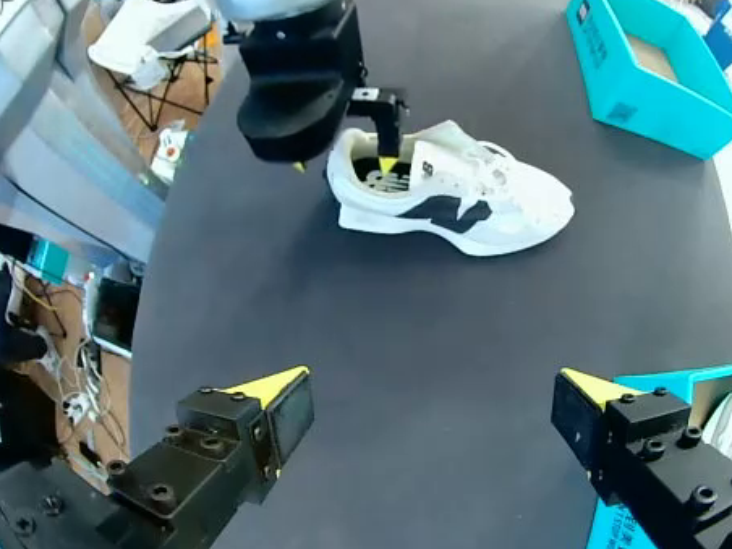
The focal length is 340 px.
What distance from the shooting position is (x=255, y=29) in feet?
0.564

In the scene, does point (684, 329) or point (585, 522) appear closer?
point (585, 522)

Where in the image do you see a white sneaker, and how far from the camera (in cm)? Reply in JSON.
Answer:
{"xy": [452, 196], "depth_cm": 32.3}

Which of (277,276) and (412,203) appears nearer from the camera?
(412,203)

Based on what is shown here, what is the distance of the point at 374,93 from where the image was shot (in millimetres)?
228

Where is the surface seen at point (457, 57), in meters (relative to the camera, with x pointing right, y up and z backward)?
(0.138, 0.364, -0.472)

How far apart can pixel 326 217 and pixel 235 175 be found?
0.514 ft

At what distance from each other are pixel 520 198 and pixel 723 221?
0.483m

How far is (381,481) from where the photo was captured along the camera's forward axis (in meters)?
0.339

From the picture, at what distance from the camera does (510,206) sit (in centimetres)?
33.2

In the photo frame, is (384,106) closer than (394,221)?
Yes

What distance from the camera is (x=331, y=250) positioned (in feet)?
1.336

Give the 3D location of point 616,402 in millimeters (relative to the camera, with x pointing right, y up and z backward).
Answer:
(61, -34, -65)

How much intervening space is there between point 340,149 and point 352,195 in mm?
48

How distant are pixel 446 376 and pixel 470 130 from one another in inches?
13.06

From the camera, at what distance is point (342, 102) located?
19.8 cm

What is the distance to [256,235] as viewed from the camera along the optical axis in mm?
421

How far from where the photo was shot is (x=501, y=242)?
362 millimetres
